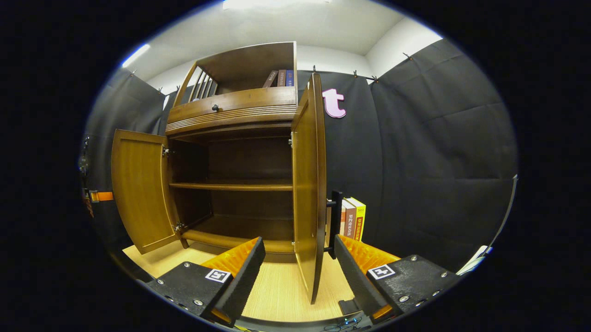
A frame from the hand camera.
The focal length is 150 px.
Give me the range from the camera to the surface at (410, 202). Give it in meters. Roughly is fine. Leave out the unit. 0.78
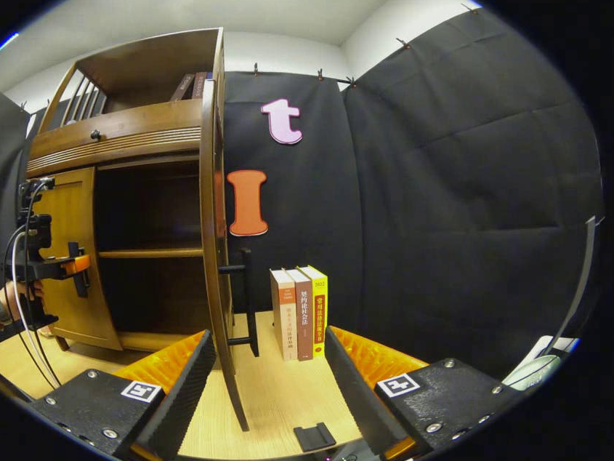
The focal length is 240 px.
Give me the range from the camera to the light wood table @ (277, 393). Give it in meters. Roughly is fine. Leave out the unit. 0.44
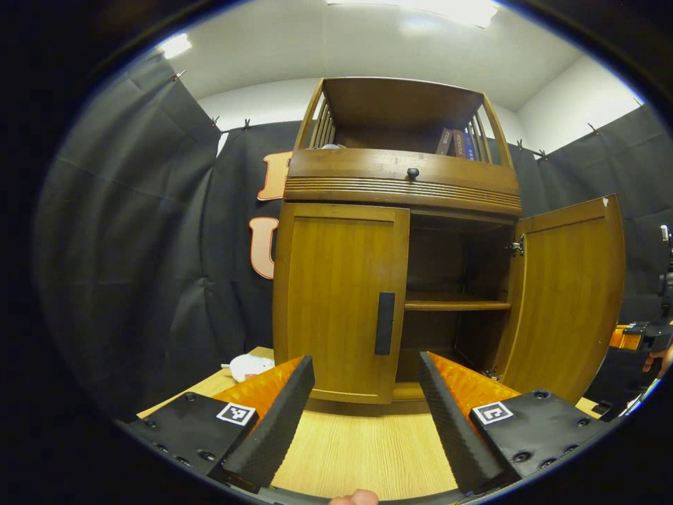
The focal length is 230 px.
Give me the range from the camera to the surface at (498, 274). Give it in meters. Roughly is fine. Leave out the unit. 0.48
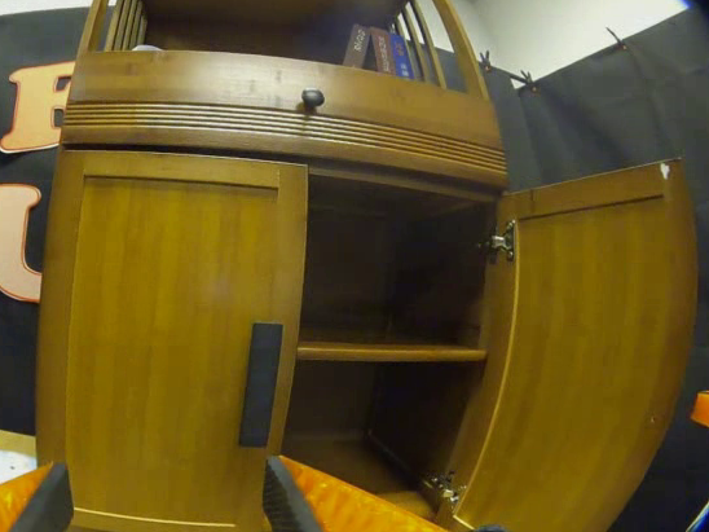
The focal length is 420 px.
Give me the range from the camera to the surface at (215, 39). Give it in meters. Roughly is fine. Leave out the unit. 0.81
